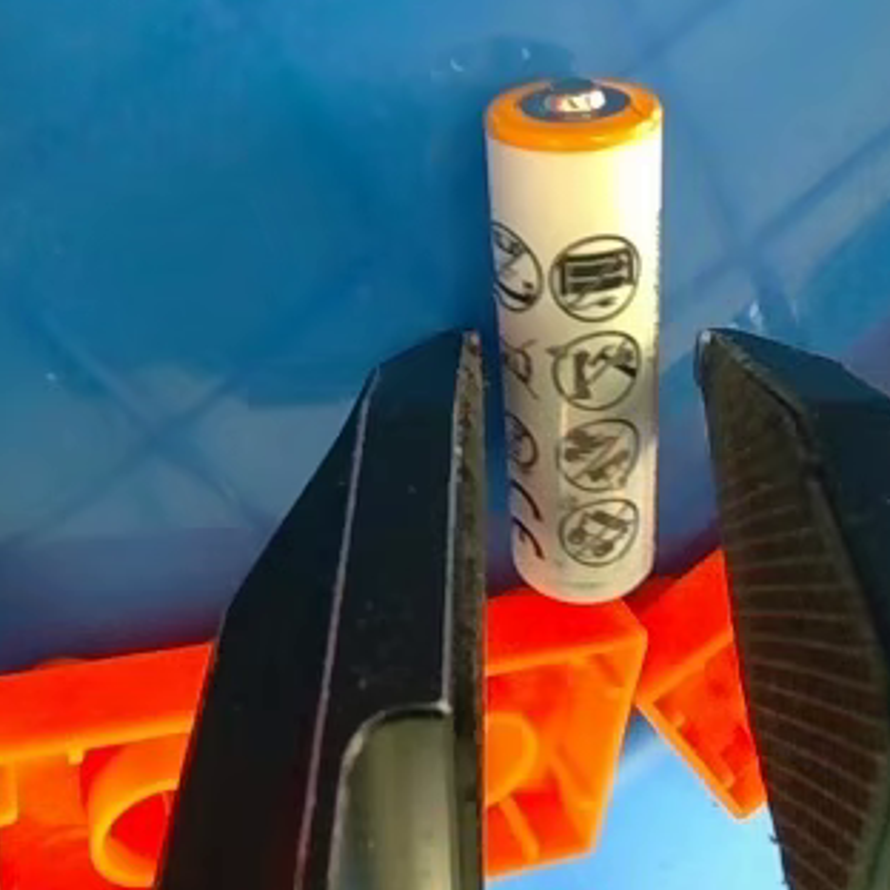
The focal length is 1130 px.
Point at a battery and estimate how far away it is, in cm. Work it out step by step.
Pixel: (571, 338)
Opposite edges: (500, 342), (657, 342)
Size in the image = 657 − 500 = 157 px
Actual size ≈ 1.3 cm
Distance = focal length × actual size ÷ size in the image = 1130 × 1.3 ÷ 157 = 9.4 cm
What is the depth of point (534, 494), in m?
0.10
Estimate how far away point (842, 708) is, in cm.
6.5
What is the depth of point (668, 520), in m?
0.12
